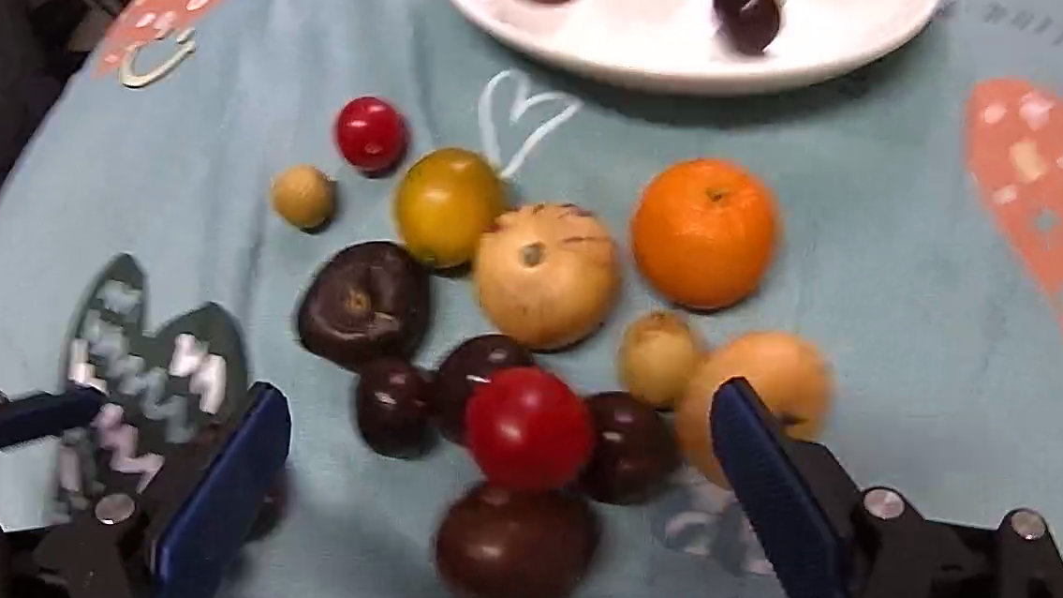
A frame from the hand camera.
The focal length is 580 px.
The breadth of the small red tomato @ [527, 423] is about 1.2 inches.
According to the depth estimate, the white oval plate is 9.1 inches from the camera.
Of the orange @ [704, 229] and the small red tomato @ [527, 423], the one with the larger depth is the orange.
